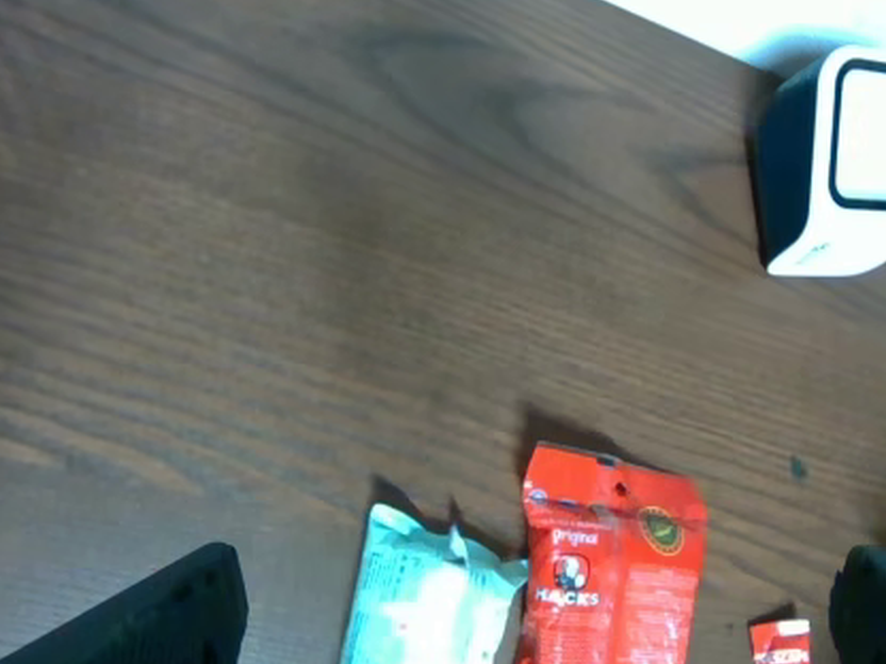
Suppose a robot drags the orange-and-white packet near (780, 639) a little to the left. Relative to the image, is that toward the centre or away from the centre?
toward the centre
Along the camera's left-right direction, which way would the larger red snack packet near (616, 511) have to move to get farther from the orange-and-white packet near (780, 639): left or right?
left
If the gripper slid straight sideways into the larger red snack packet near (616, 511), which side of the larger red snack packet near (616, 511), as the camera sees it, would not take the hit, right or left?
right
